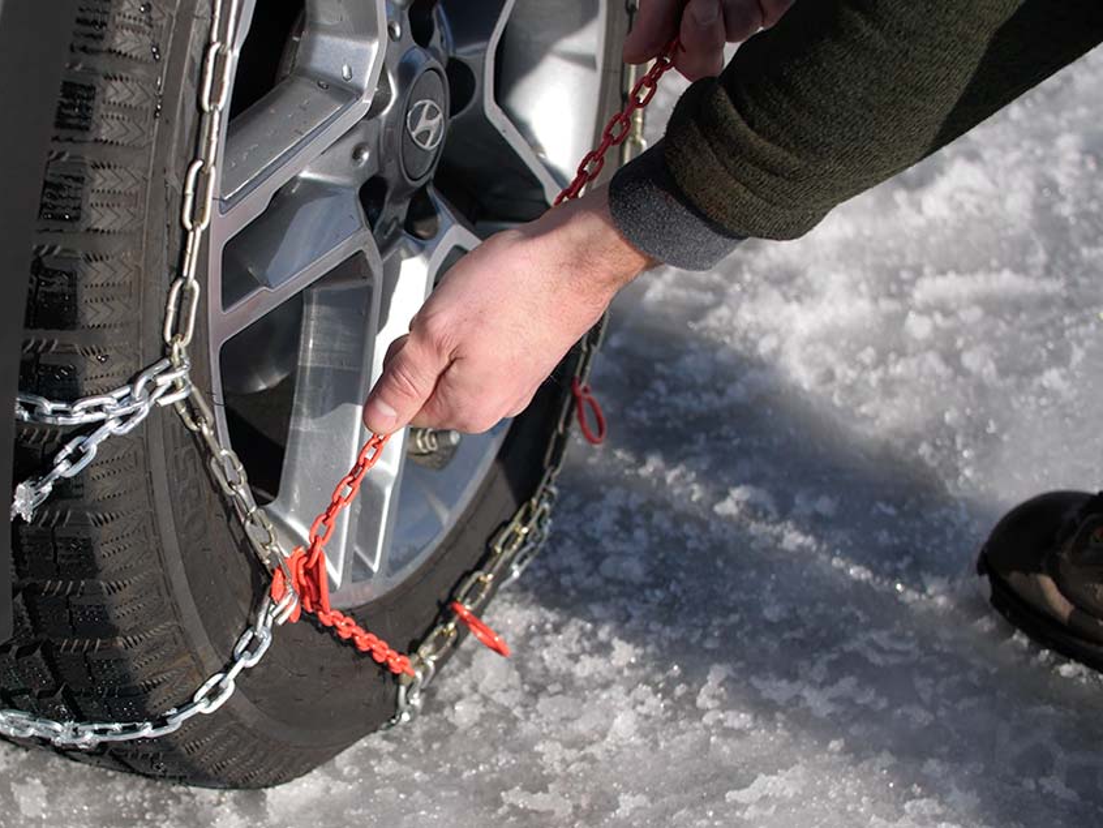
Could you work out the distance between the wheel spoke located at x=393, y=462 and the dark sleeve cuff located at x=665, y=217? 26.6 centimetres
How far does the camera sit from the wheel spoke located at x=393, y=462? Looks like 129.9 centimetres.
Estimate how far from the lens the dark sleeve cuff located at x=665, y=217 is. It's about 108.4 centimetres away.
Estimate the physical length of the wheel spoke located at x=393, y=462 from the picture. About 21.5 centimetres.
